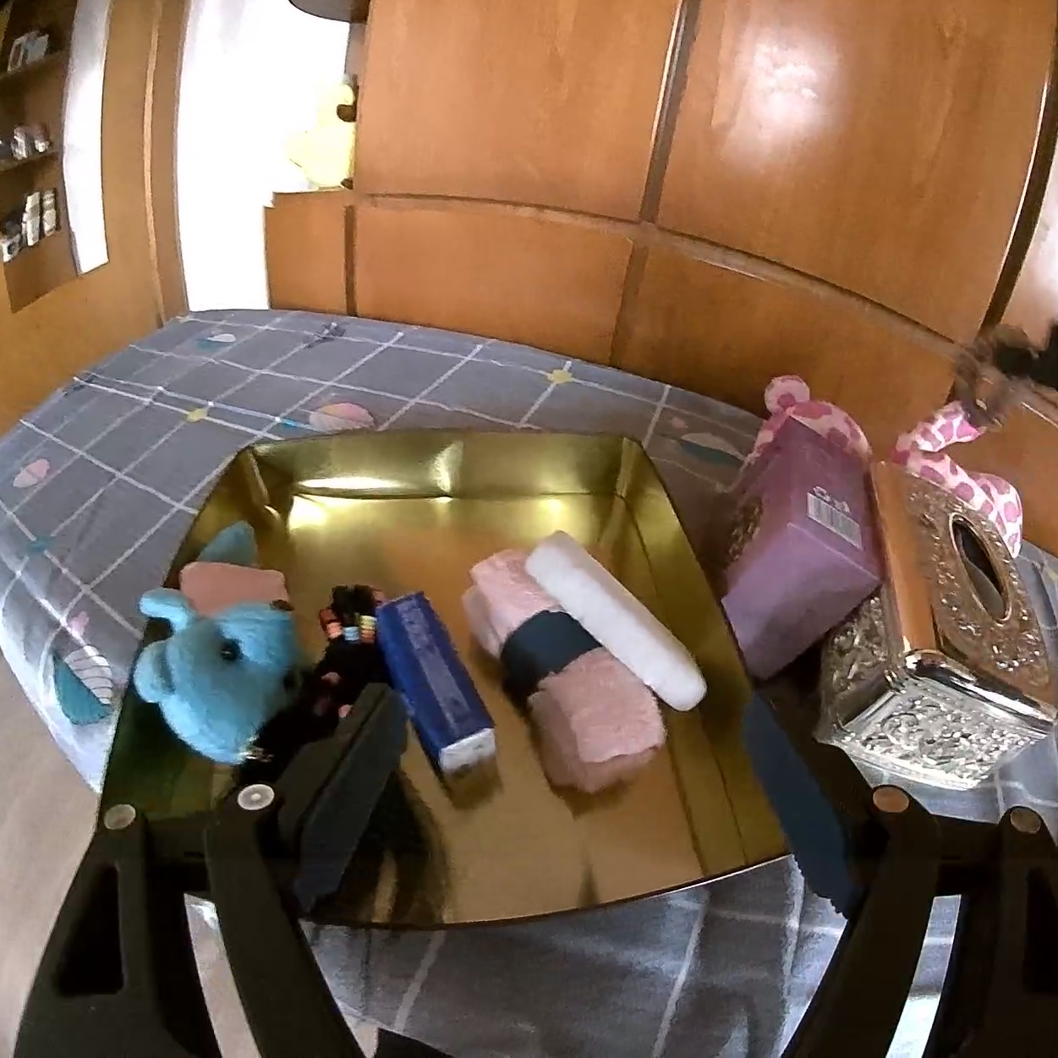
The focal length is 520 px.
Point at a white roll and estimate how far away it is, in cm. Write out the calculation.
Pixel: (618, 619)
Endpoints: (537, 545), (701, 699)
Apparent size = sqrt((701 - 537)**2 + (699 - 545)**2) = 225 px
True size ~ 9.7 cm
Depth = focal length * true size / apparent size = 520 * 9.7 / 225 = 22.4 cm
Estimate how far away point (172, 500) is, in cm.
31.6
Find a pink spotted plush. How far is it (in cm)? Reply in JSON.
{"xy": [988, 495], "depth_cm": 28.4}
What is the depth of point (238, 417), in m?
0.405
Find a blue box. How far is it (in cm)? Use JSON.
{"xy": [436, 687], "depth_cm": 18.6}
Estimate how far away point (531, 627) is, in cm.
23.1
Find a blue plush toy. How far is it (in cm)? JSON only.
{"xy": [221, 661], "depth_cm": 16.5}
